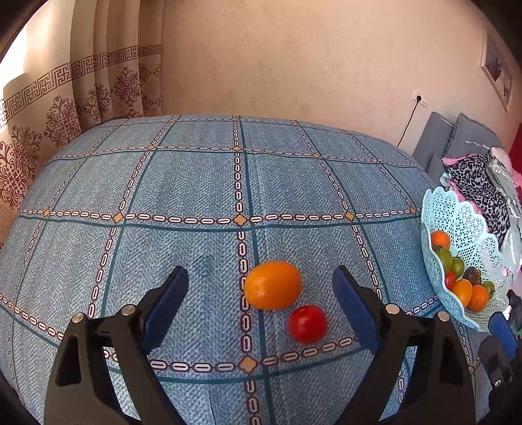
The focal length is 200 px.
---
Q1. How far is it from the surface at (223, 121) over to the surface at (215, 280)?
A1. 12.5 inches.

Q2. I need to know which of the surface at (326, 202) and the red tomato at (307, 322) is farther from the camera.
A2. The surface at (326, 202).

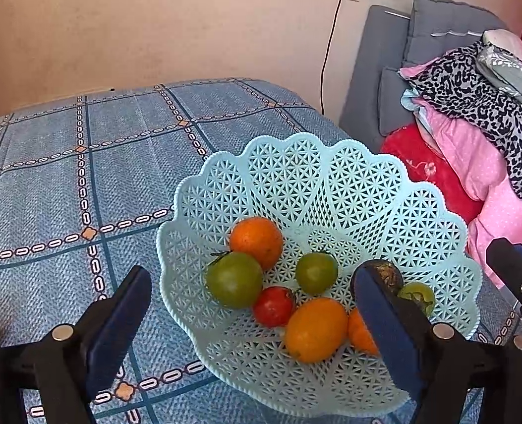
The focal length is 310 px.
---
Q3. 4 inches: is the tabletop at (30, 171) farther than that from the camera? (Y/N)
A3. Y.

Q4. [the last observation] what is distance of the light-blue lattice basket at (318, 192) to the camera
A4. 10.6 inches.

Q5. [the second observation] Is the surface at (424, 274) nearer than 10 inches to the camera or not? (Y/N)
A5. Y.

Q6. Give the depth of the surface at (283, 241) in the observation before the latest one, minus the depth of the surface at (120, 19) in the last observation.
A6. -23.7 inches.

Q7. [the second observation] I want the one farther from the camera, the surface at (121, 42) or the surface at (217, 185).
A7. The surface at (121, 42).

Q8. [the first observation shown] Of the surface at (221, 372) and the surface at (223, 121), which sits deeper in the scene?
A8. The surface at (223, 121).

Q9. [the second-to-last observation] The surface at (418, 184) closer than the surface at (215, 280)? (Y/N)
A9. N.

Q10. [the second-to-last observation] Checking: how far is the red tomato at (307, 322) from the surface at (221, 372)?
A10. 2.8 inches.

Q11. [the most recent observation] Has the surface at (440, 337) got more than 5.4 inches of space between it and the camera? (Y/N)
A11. N.

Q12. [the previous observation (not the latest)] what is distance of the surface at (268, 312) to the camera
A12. 5.6 inches.

